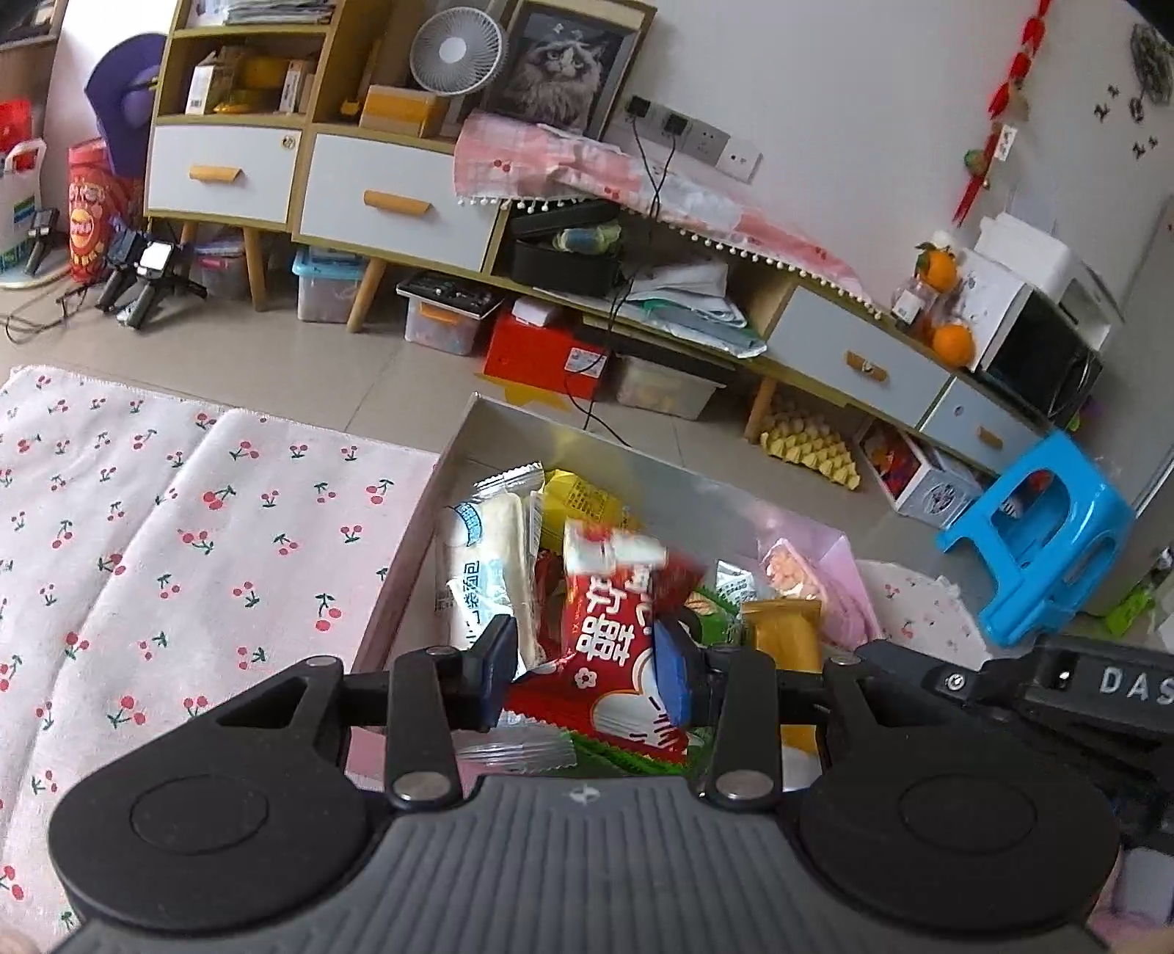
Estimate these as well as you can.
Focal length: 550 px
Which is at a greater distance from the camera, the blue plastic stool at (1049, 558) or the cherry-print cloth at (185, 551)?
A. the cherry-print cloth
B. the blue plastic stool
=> B
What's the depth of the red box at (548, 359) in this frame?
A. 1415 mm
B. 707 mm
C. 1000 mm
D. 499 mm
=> C
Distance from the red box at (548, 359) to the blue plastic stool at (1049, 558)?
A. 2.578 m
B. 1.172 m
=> B
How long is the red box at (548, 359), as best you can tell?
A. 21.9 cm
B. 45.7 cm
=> A
